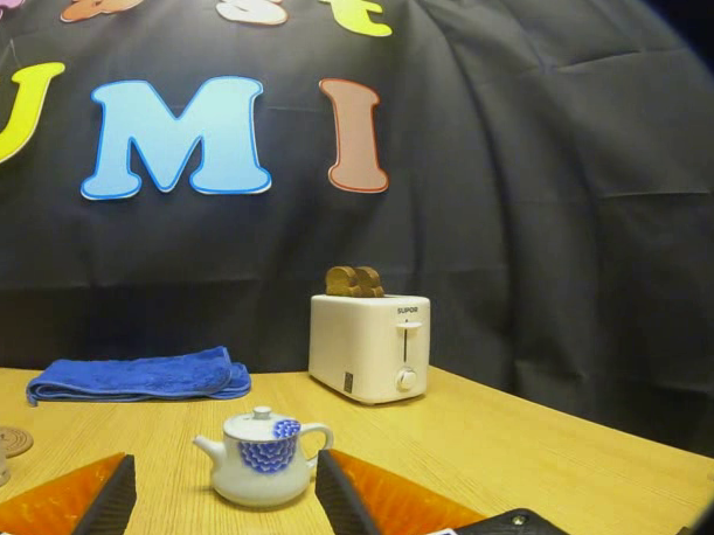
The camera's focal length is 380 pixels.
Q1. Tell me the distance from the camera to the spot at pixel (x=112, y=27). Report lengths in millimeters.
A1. 574 mm

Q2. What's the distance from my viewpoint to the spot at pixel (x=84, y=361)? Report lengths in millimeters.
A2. 508 mm

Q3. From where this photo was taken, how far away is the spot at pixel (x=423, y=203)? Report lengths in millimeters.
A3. 855 mm

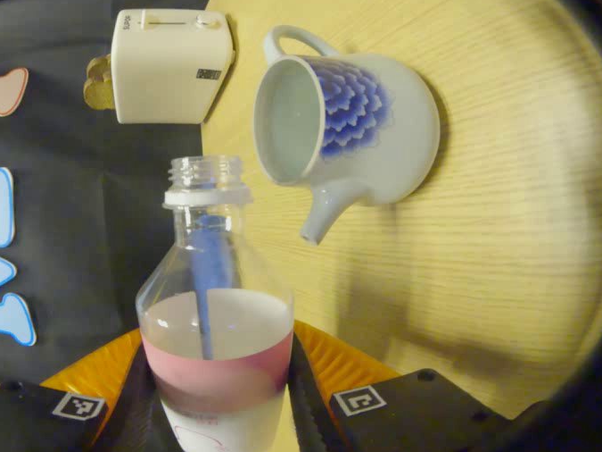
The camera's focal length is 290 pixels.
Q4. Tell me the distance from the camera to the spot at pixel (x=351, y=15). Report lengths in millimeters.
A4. 143 mm

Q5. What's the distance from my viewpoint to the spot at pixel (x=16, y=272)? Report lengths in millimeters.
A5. 303 mm

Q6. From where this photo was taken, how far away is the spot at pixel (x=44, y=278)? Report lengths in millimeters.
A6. 336 mm

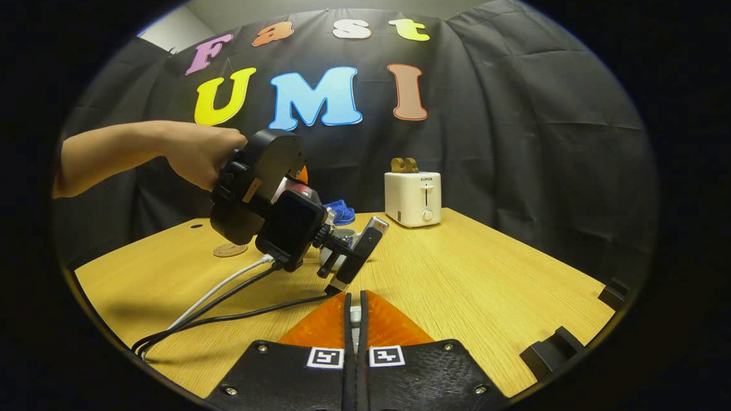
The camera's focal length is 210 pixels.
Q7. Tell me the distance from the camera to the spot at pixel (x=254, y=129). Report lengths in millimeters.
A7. 646 mm

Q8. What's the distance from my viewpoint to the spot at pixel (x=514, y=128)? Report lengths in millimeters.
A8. 558 mm

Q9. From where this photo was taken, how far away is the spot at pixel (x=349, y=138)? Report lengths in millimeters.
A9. 708 mm

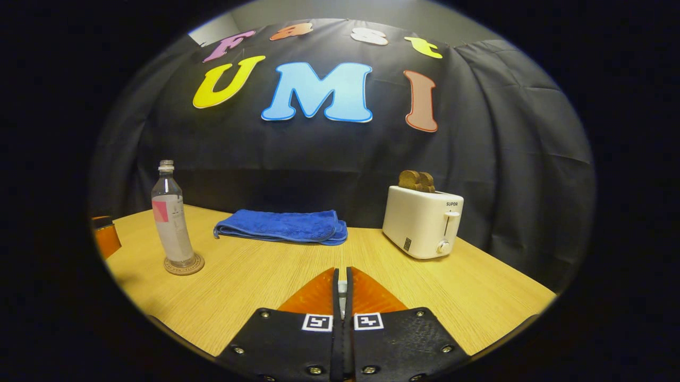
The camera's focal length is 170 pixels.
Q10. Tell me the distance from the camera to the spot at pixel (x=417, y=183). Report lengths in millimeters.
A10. 380 mm

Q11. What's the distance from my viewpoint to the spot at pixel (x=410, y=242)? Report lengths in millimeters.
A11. 337 mm

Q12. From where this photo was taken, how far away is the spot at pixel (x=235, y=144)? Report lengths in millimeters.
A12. 465 mm

